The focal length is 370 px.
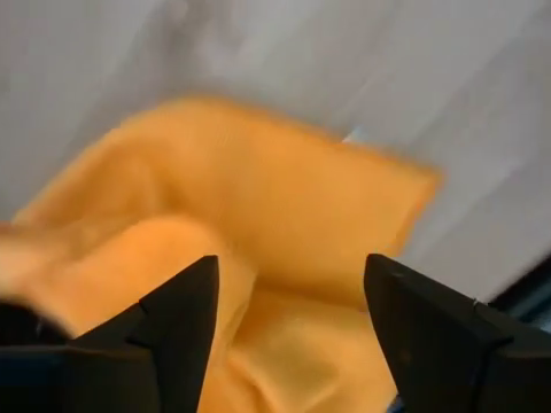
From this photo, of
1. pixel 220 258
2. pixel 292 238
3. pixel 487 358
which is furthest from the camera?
pixel 292 238

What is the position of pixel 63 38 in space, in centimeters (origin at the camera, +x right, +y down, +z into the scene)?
(-11.0, -8.7, 18.5)

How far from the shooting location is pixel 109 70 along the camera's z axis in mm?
188

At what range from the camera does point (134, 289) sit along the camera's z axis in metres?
0.186

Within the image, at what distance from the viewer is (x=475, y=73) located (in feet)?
0.586

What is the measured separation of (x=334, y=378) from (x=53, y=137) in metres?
0.198

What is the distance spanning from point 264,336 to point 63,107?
6.36 inches

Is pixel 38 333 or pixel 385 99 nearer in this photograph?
pixel 385 99

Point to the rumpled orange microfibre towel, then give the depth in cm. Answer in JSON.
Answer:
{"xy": [225, 240], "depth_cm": 19.8}

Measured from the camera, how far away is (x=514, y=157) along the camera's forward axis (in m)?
0.187

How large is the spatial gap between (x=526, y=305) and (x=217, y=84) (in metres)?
0.201

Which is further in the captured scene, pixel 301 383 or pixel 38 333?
pixel 38 333

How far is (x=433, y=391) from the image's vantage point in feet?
0.224

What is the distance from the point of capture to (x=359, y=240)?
0.196 m

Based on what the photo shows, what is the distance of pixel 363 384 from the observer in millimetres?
191

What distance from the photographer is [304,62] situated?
0.596 ft

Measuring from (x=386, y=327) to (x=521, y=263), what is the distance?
156 millimetres

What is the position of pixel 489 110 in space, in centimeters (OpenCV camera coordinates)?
(10.1, -4.6, 18.2)
